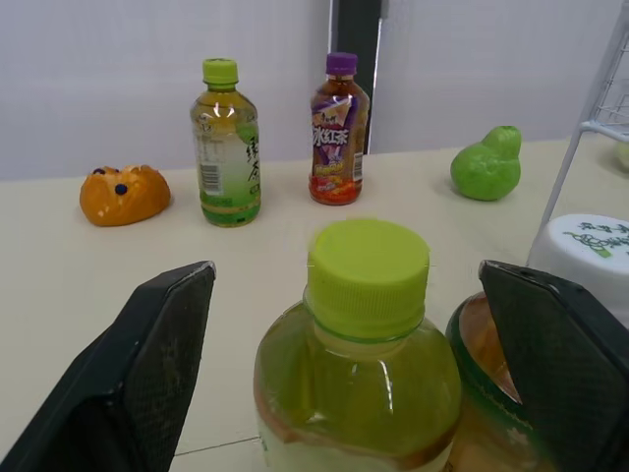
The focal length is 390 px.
How long is it, the green-capped bottle at pixel <223, 115> in mm?
Answer:
155 millimetres
Tell me if the purple-capped bottle at pixel <339, 105> would slide into a 70 millimetres opening without touching the sides. Return a boolean.
Answer:
true
Please, the length of the purple-capped bottle at pixel <339, 105> in mm?
Answer:
154 millimetres
Tell me if the green-capped bottle at pixel <223, 115> is wider than 80 millimetres. Return a boolean.
Answer:
false
